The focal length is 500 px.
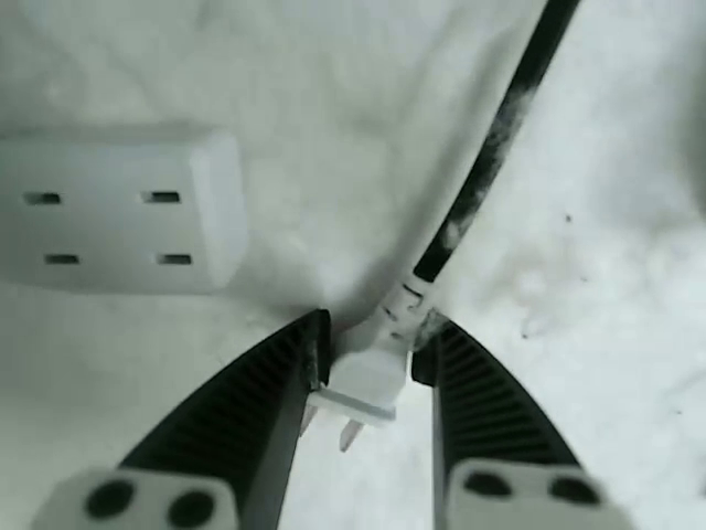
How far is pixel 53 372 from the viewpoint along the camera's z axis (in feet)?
0.442

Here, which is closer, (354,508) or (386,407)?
(386,407)

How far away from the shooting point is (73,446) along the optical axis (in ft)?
0.480

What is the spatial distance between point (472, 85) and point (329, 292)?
56mm

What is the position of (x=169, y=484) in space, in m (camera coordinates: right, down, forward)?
(-0.026, 0.033, 0.074)

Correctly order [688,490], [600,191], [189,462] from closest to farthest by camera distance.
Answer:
[189,462] < [600,191] < [688,490]

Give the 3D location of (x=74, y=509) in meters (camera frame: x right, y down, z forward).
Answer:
(-0.037, 0.035, 0.069)

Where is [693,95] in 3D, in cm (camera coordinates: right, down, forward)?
(6.8, -3.2, 9.8)

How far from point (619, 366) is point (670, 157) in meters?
0.054

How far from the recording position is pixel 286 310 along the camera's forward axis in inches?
4.87

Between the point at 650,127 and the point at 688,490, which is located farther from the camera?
the point at 688,490

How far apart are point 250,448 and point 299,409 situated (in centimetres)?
2.8

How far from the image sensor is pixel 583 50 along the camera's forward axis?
95 millimetres

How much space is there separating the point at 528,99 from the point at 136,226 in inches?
3.23

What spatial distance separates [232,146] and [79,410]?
90 mm

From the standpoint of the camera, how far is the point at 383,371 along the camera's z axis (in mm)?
121

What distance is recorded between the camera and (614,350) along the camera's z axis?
12.6cm

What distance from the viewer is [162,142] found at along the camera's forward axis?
0.316 ft

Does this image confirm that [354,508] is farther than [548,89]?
Yes

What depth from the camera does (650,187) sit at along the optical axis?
0.107 metres

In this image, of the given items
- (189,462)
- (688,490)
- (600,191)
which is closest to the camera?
(189,462)

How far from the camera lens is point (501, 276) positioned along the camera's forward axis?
11.8cm

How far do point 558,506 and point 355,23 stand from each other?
0.087m
